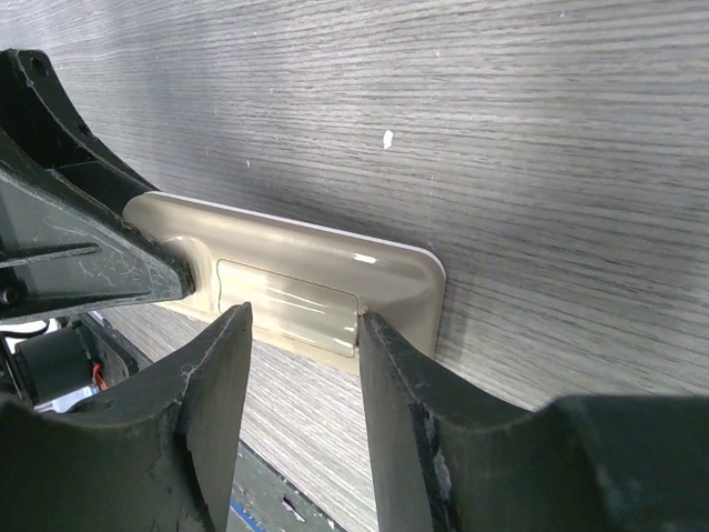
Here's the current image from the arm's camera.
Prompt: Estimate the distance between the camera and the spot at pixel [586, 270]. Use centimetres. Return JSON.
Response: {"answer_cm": 12.7}

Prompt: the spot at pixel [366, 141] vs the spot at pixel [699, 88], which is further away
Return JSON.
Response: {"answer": "spot at pixel [366, 141]"}

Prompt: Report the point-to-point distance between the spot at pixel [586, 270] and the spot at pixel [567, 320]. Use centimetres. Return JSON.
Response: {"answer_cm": 1.5}

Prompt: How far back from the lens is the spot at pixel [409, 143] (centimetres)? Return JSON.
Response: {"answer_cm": 15.3}

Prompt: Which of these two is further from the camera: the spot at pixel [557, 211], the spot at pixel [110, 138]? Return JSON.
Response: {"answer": "spot at pixel [110, 138]"}

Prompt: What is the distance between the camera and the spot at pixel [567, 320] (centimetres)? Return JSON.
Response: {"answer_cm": 13.4}

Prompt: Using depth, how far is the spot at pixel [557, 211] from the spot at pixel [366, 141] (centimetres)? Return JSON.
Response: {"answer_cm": 6.7}

